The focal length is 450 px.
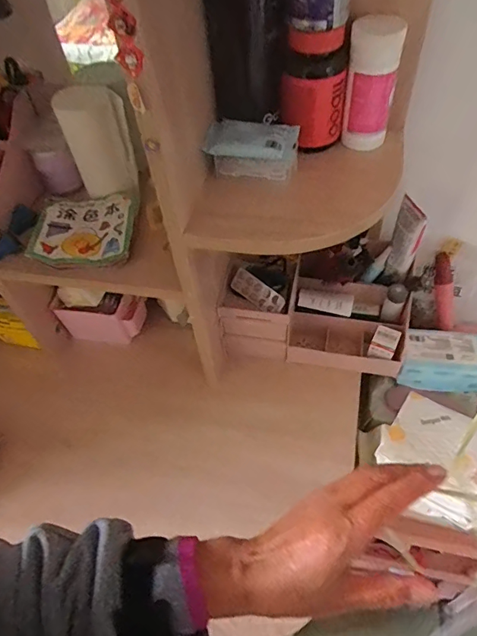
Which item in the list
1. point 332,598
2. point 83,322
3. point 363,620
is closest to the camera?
point 332,598

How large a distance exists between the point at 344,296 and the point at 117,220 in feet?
1.182

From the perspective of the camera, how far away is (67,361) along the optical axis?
0.808 meters

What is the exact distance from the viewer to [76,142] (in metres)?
0.632

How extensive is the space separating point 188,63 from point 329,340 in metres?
0.469

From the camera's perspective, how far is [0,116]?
2.035ft

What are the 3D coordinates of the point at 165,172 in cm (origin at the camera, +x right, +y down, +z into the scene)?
(-6.9, -13.8, 43.6)

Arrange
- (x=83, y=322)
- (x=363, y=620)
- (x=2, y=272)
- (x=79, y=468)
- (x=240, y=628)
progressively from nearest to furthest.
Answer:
(x=240, y=628)
(x=2, y=272)
(x=79, y=468)
(x=83, y=322)
(x=363, y=620)

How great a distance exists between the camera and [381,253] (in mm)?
721

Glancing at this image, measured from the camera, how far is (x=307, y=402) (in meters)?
0.696

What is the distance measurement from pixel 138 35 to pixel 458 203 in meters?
0.581

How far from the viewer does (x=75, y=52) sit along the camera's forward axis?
2.217 metres

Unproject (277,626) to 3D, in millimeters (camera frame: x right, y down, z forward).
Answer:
(47, 367, 521)

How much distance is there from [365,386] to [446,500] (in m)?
0.219

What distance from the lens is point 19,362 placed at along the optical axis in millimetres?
810

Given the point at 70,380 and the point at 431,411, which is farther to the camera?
the point at 70,380

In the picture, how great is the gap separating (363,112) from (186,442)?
516mm

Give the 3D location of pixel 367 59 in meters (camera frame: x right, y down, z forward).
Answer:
(0.138, -0.276, 0.489)

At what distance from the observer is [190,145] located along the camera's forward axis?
0.481 m

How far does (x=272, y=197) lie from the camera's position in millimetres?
552

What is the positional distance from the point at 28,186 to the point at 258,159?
366 millimetres

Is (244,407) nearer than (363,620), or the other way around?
(244,407)

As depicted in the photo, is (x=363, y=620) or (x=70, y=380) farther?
(x=363, y=620)
